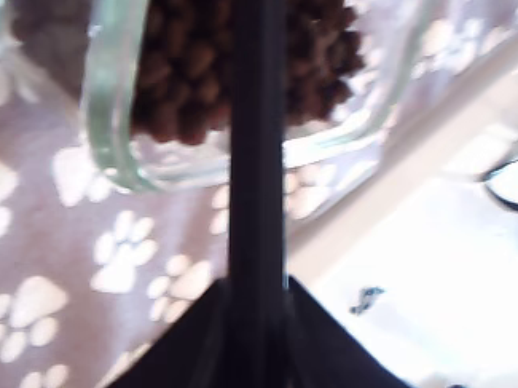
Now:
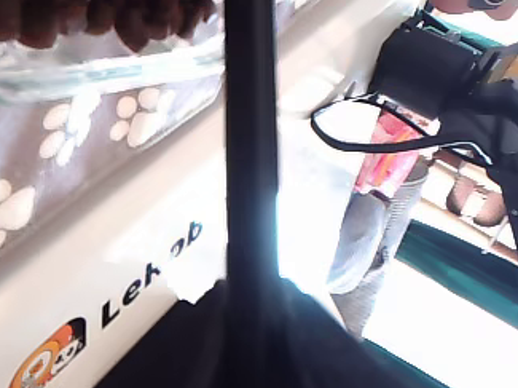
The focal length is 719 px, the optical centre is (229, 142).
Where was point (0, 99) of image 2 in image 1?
[162, 190]
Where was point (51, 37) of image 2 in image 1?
[204, 134]
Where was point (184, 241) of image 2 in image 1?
[355, 309]
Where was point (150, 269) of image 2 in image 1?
hidden
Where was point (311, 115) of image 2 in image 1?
[485, 177]
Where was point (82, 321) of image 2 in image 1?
hidden
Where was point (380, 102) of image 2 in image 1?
out of view
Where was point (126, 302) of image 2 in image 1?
hidden
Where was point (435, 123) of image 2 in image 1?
out of view
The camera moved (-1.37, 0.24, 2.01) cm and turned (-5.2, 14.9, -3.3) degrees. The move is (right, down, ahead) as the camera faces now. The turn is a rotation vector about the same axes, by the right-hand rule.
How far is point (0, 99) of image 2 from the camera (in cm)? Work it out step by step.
Match in image 1: (162, 190)
Lens distortion: small
With the camera's turn undone = (162, 190) rotated by (5.2, -14.9, 3.3) degrees = (-37, 115)
Disparity in x = -37 − 0 = -37 px
Pixels from centre = -37 − 229 = -266 px
Depth = (focal length × move right − pixels from centre × move ahead) ÷ disparity = (719 × (-1.37) − (-266) × 2.01) ÷ (-37) = (-985.03 − (-534.66)) ÷ (-37) = -450.37 ÷ (-37) = 12.2 cm
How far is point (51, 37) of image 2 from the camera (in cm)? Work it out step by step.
Match in image 1: (204, 134)
Lens distortion: small
With the camera's turn undone = (204, 134) rotated by (5.2, -14.9, 3.3) degrees = (12, 59)
Disparity in x = 12 − 51 = -39 px
Pixels from centre = 12 − 229 = -217 px
Depth = (focal length × move right − pixels from centre × move ahead) ÷ disparity = (719 × (-1.37) − (-217) × 2.01) ÷ (-39) = (-985.03 − (-436.17)) ÷ (-39) = -548.86 ÷ (-39) = 14.1 cm
